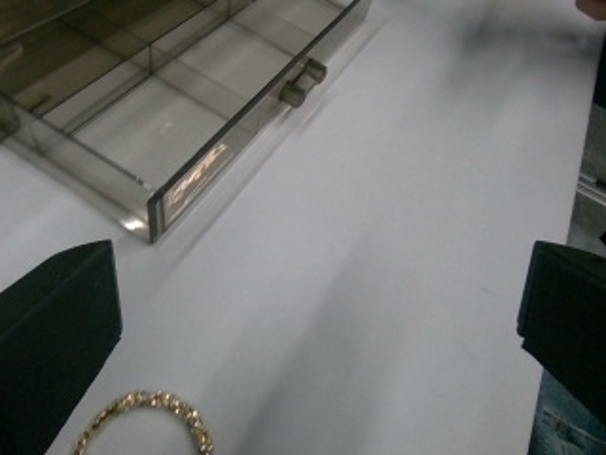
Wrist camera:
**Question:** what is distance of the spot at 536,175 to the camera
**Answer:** Approximately 24.4 cm.

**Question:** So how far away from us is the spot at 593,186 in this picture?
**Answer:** Approximately 129.1 cm.

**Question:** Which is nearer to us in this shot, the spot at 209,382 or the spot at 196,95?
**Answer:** The spot at 209,382.

